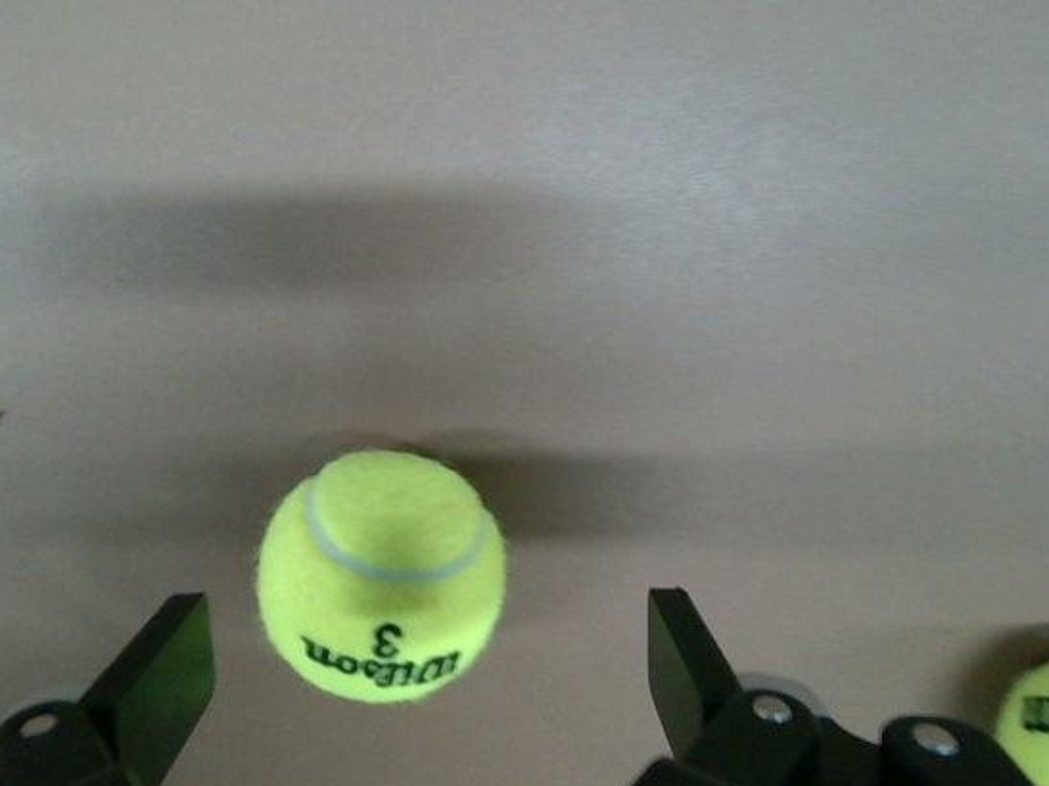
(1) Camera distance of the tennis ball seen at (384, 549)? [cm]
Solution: 18.8
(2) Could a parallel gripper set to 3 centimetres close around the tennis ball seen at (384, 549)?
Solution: no
